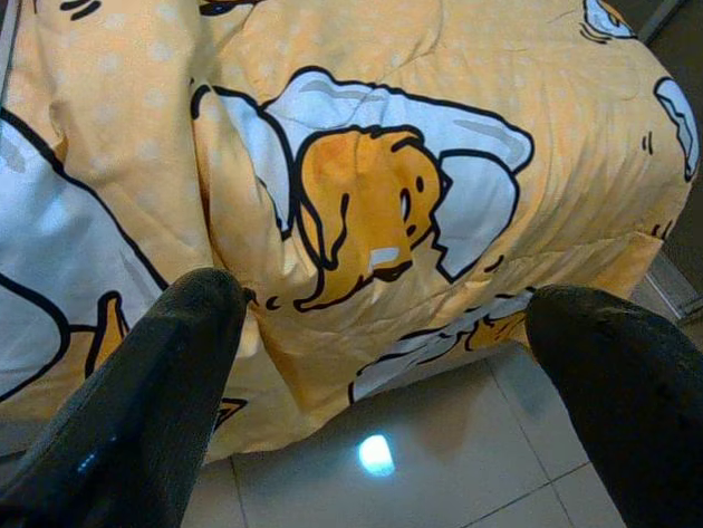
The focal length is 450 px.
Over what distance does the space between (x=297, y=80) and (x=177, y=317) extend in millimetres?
290

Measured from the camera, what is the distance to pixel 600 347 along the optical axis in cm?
7.7

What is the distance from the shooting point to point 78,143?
0.239 metres

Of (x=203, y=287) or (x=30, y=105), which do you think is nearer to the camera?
(x=203, y=287)

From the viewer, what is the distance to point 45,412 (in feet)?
1.037

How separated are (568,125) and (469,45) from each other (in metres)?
0.119

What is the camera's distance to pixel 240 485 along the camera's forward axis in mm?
712

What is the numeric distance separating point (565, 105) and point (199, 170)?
13.78 inches

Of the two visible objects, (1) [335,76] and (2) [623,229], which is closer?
(1) [335,76]

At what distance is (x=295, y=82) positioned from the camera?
325mm

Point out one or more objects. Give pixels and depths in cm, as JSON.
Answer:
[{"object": "draped blanket", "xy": [365, 175], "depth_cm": 32.6}]

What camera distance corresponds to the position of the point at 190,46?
25.3 centimetres

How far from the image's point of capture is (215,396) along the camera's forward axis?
0.284ft

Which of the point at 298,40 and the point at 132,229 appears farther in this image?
the point at 298,40

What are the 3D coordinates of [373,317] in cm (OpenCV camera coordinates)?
(1.7, 4.4, 37.1)

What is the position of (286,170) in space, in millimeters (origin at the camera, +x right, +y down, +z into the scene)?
(-43, -61, 295)

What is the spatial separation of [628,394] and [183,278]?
0.269 feet

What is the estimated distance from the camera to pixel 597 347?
7.8 centimetres
